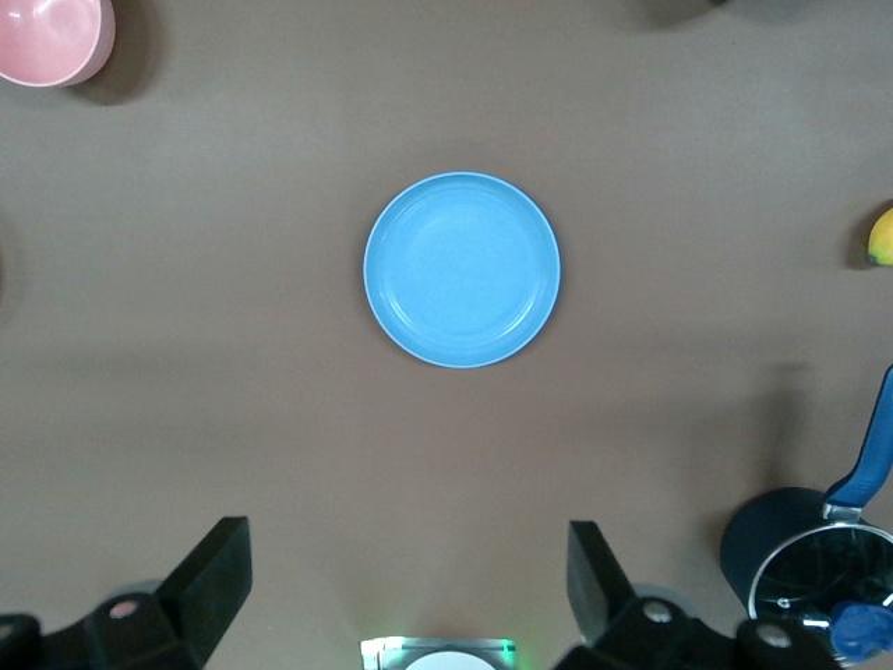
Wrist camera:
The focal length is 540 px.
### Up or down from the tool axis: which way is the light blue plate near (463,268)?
The gripper should go up.

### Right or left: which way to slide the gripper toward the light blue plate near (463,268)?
I'd say right.

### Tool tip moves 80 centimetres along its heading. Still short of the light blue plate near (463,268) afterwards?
nope

